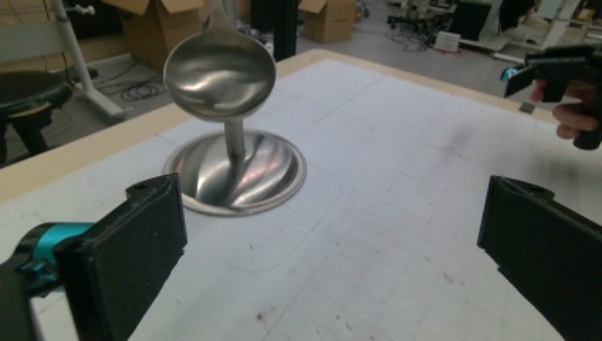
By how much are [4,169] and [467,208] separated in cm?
48.2

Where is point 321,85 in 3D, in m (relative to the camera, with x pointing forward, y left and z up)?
(0.517, -0.034, 0.142)

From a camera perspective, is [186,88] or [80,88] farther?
[80,88]

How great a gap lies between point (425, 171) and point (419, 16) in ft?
13.17

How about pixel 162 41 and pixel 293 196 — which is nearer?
pixel 293 196

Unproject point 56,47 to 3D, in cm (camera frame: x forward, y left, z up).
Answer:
(148.0, 118.7, 59.5)

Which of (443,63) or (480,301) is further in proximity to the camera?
(443,63)

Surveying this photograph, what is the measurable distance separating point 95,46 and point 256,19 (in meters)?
1.27

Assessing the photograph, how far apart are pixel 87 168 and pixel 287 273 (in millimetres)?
236

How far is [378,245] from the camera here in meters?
0.26

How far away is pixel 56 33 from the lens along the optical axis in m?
1.45

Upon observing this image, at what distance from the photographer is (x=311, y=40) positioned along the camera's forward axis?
298.8 centimetres

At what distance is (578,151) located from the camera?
40.4 cm

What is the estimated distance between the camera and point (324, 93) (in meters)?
0.49

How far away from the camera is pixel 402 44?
3109 mm

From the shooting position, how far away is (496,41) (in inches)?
127.86

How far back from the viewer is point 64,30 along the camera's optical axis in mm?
1441
